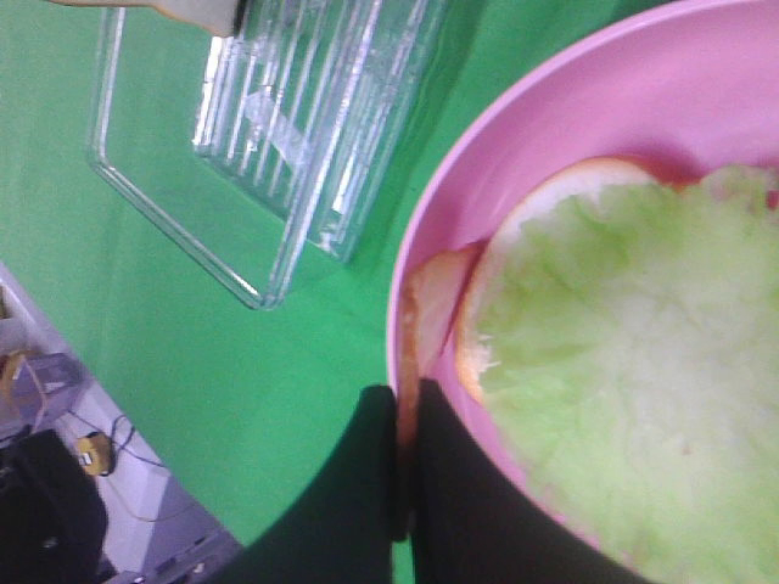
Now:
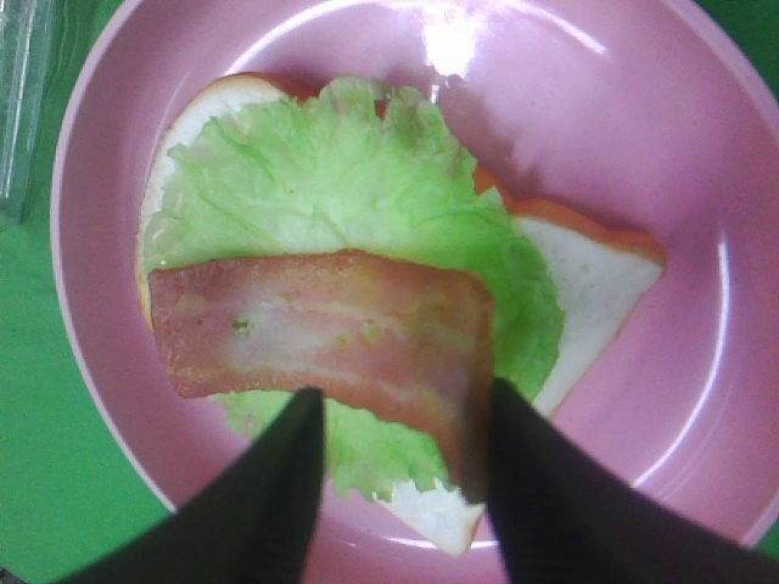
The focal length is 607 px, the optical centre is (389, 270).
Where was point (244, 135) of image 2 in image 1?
[601, 215]
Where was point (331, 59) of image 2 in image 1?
[697, 142]
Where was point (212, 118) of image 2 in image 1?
[570, 196]
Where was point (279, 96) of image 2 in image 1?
[647, 180]
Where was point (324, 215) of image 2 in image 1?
[678, 301]
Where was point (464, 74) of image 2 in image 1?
out of view
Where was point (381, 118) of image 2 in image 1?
[771, 209]
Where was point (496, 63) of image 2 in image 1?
out of view
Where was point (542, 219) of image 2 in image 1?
out of view
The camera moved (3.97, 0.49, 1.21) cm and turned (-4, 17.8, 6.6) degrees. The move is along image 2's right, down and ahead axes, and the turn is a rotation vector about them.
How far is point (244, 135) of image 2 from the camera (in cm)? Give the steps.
Match in image 1: (601, 215)
Lens distortion: small
Without the rotation = (601, 215) rotated by (4, -17.8, -6.6) degrees = (396, 163)
Parallax in x = 396 − 244 = 152 px
Pixels from centre = 396 − 389 = 7 px
Depth = (focal length × move right − pixels from centre × move ahead) ÷ parallax = (607 × 3.97 − 7 × 1.21) ÷ 152 = (2409.79 − 8.47) ÷ 152 = 2401.32 ÷ 152 = 15.8 cm
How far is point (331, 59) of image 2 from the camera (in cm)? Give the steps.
Match in image 1: (697, 142)
Lens distortion: small
Without the rotation = (697, 142) rotated by (4, -17.8, -6.6) degrees = (473, 89)
Parallax in x = 473 − 331 = 142 px
Pixels from centre = 473 − 389 = 84 px
Depth = (focal length × move right − pixels from centre × move ahead) ÷ parallax = (607 × 3.97 − 84 × 1.21) ÷ 142 = (2409.79 − 101.64) ÷ 142 = 2308.15 ÷ 142 = 16.3 cm
